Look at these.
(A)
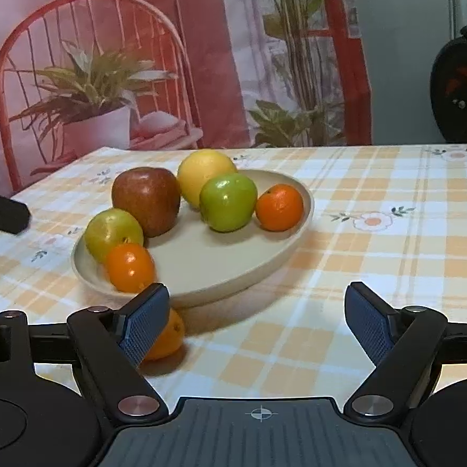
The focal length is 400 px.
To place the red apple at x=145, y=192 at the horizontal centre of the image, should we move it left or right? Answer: right
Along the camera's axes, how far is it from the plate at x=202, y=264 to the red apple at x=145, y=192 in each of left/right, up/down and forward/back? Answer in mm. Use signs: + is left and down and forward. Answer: [50, -54, 28]
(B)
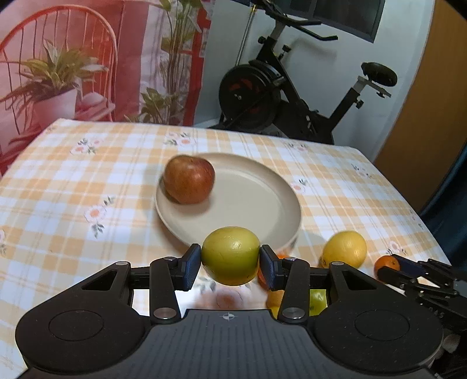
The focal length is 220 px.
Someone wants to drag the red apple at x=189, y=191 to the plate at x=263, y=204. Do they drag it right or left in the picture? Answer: right
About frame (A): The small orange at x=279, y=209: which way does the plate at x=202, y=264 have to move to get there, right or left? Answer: right
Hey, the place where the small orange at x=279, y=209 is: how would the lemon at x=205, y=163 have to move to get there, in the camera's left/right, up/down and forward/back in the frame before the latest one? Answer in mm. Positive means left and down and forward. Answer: [-62, 39, -49]
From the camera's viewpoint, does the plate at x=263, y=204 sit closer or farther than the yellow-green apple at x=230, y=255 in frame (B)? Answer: farther
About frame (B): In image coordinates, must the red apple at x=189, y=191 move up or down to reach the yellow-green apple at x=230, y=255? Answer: down
